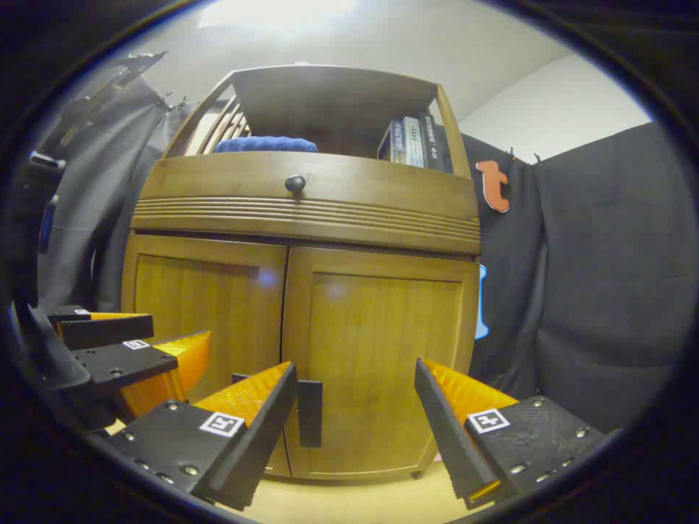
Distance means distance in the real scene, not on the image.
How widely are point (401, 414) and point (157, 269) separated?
423 millimetres

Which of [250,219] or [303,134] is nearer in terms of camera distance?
[250,219]

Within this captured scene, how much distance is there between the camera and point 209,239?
25.8cm

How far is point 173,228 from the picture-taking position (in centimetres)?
25.3

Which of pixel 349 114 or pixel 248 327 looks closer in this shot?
pixel 248 327

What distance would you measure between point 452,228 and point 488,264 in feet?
1.92

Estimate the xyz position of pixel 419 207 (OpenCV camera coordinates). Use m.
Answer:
(0.096, -0.085, 0.302)

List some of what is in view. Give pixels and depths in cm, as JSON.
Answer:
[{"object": "shoe cabinet", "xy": [302, 291], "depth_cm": 27.1}]

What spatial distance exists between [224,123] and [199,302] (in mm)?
579

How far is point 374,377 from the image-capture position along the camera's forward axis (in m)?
0.27

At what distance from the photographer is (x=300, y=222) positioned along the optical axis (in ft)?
0.91

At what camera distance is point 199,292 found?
0.821 feet

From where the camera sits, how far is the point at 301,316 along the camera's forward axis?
0.874 feet

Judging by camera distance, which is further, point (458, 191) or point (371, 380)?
point (458, 191)

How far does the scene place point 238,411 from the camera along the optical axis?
0.248 feet

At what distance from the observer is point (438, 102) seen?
0.44 m

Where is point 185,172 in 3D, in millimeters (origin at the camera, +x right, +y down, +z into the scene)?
(-256, -160, 271)

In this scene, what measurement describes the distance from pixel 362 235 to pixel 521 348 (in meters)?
0.94
